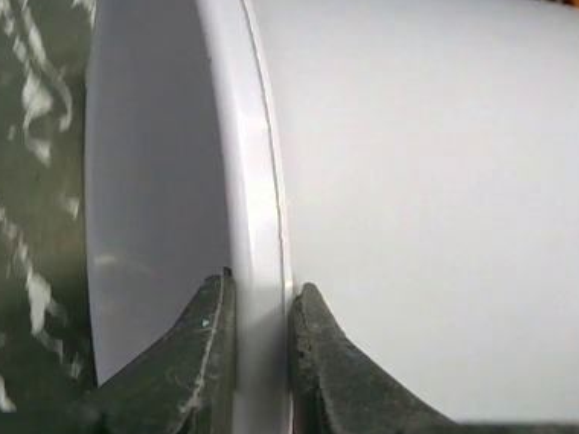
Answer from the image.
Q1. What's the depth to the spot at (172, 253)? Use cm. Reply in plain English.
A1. Estimated at 27.2 cm.

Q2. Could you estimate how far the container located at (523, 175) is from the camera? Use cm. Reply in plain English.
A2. Somewhere near 18.1 cm.

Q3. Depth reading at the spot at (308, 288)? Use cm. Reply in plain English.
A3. 13.3 cm, roughly.

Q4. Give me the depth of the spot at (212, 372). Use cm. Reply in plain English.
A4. Looks like 9.4 cm.

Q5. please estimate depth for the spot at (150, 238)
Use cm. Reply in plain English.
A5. Somewhere near 27.2 cm.

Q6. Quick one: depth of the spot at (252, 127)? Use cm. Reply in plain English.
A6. I'd say 13.7 cm.

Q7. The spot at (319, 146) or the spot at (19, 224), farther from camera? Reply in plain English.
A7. I think the spot at (19, 224).

